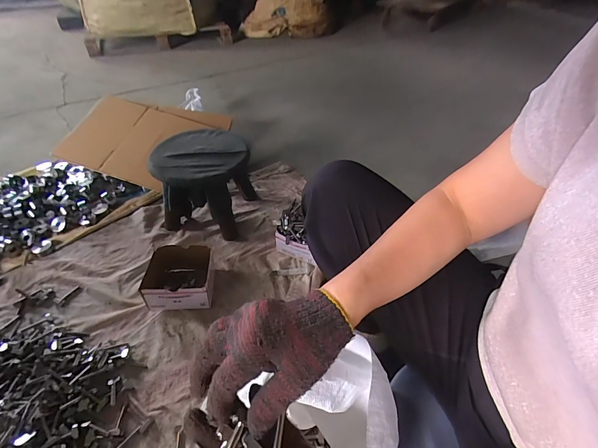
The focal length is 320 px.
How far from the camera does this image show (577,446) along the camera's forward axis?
0.777 feet

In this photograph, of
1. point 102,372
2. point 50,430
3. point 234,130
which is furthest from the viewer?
point 234,130

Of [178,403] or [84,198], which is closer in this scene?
[178,403]

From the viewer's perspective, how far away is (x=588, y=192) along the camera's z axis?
0.203 m

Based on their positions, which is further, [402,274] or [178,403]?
[178,403]

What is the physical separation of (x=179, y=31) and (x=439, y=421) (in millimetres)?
2737

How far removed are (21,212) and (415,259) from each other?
118.6cm

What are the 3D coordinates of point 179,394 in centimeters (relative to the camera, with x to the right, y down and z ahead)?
(-23.9, 34.0, 64.0)

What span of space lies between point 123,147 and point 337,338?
4.608ft

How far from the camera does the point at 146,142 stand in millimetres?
1361

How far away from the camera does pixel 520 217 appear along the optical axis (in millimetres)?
320

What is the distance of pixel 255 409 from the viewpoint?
0.257 m

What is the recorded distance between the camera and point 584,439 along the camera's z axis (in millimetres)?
232

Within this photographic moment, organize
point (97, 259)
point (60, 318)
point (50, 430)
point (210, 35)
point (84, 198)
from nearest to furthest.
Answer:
1. point (50, 430)
2. point (60, 318)
3. point (97, 259)
4. point (84, 198)
5. point (210, 35)

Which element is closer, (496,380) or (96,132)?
(496,380)

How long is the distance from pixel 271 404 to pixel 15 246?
1007 mm

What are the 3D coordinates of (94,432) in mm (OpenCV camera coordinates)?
(-371, 379, 581)

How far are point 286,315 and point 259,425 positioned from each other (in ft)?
0.283

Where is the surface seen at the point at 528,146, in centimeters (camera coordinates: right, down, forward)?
(18.7, -6.3, 26.0)

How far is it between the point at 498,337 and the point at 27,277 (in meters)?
1.057

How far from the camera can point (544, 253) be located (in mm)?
221

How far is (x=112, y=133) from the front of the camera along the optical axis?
4.234ft

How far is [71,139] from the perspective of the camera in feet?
4.216
